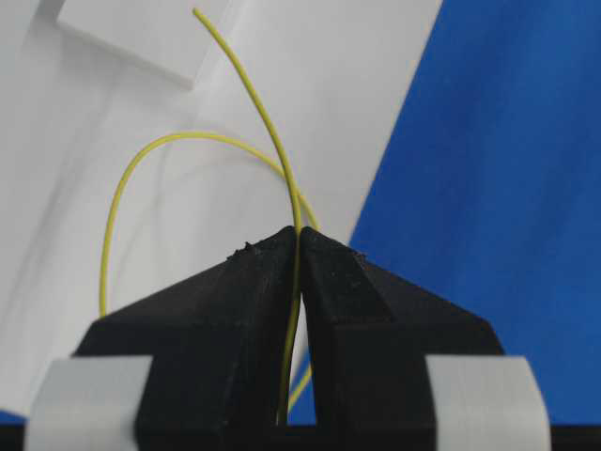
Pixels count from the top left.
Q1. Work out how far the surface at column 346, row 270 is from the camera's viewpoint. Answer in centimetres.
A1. Roughly 11.0 centimetres.

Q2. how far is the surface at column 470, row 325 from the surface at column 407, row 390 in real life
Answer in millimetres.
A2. My estimate is 14 millimetres.

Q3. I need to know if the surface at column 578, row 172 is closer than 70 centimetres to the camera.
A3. yes

